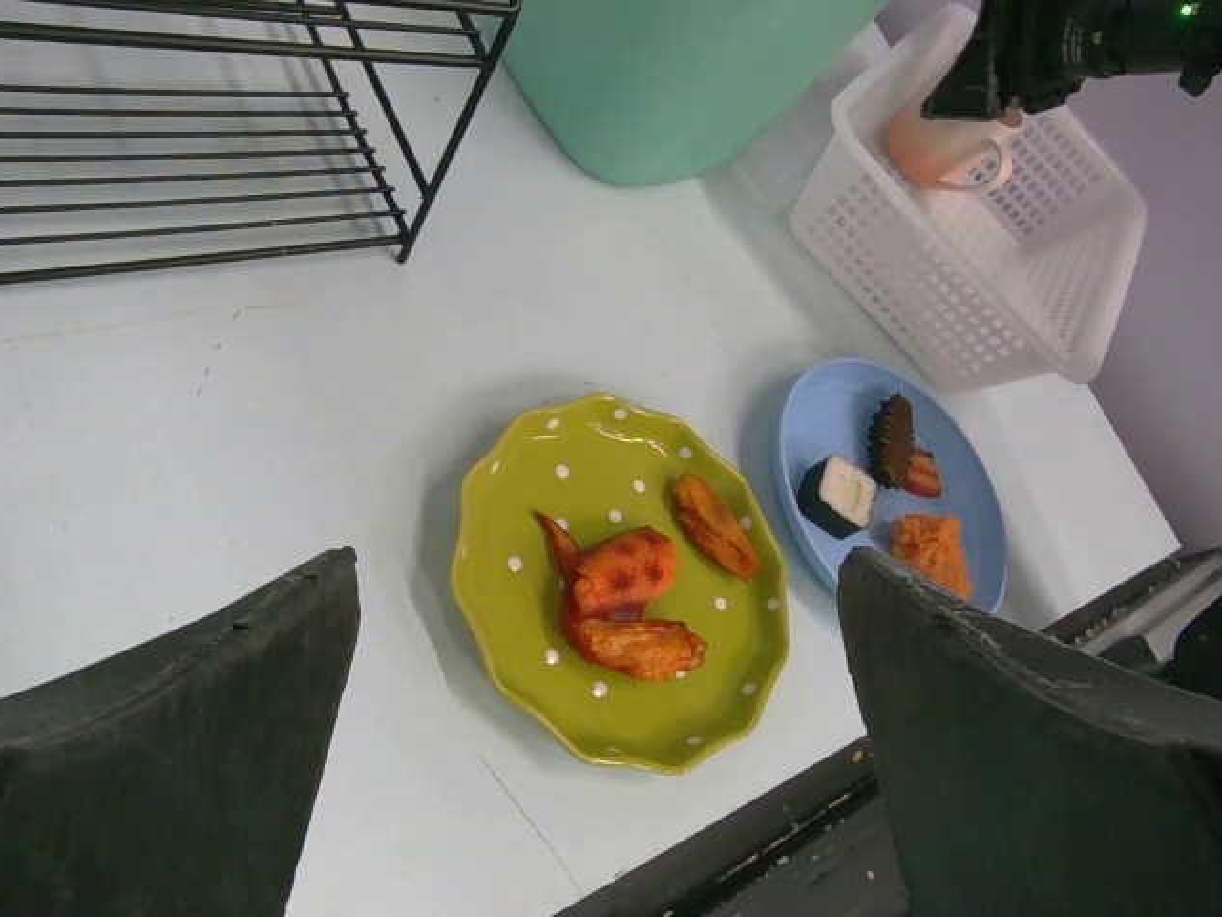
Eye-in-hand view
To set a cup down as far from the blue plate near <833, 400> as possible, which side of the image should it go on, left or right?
left

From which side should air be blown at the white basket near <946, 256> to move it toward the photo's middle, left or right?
right

